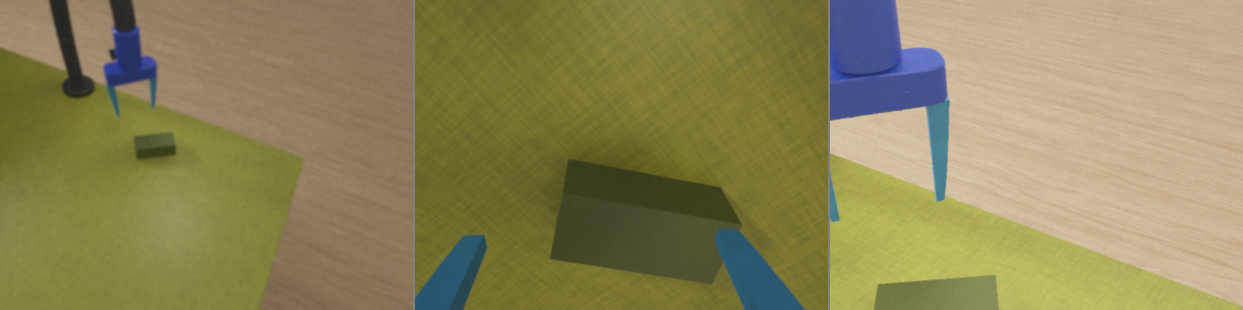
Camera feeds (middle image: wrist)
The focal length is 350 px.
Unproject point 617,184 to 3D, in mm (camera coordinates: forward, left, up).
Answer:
(195, 2, -17)

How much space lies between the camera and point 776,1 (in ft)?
0.57

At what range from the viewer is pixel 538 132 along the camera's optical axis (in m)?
0.20

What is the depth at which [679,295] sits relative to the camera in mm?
266

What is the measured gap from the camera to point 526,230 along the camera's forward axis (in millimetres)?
230

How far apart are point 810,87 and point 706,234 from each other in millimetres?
98

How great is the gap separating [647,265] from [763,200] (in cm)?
8.8

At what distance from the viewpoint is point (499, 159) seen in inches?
8.06

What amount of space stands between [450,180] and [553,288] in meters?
0.11

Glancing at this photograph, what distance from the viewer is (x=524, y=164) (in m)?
0.21

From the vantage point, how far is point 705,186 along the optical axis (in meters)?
0.22

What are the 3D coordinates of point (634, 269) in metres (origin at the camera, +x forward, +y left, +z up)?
(0.201, -0.007, -0.065)

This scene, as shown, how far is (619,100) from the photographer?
0.632 ft

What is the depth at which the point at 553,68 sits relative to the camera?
18.2 centimetres

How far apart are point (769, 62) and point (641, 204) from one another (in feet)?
0.33

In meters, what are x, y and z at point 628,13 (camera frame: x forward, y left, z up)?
(0.172, -0.003, 0.069)

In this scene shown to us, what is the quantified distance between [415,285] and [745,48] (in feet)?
0.89
